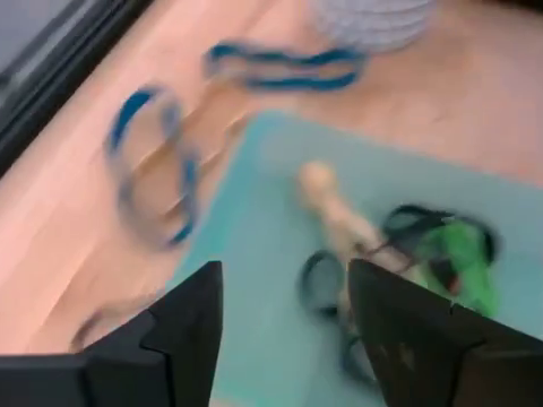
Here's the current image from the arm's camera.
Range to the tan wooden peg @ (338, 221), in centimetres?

About 26.1 cm

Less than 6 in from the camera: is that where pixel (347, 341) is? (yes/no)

No

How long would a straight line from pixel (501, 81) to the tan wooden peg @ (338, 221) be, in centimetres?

About 24.5 cm

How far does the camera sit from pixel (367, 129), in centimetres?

About 33.8 cm

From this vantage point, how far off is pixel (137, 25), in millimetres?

About 393 mm

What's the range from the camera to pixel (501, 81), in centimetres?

About 36.9 cm

